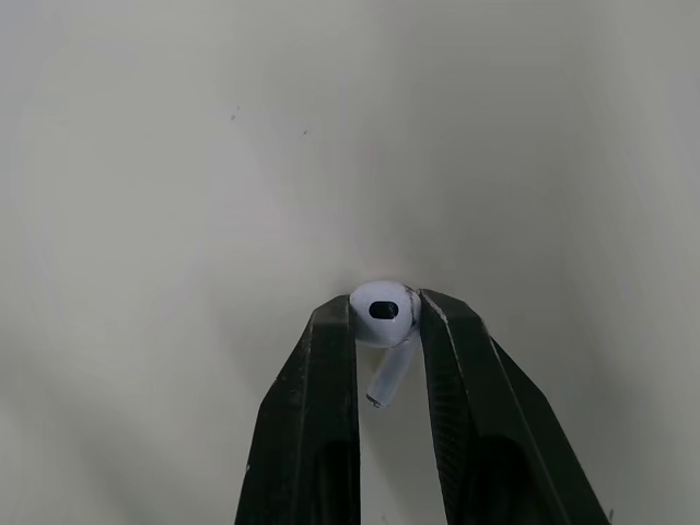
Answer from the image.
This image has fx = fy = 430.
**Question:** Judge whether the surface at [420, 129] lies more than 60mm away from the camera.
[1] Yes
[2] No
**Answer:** 1

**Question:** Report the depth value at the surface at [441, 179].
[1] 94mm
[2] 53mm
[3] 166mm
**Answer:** 1

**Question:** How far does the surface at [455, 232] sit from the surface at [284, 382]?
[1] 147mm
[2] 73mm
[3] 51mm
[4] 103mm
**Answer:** 3

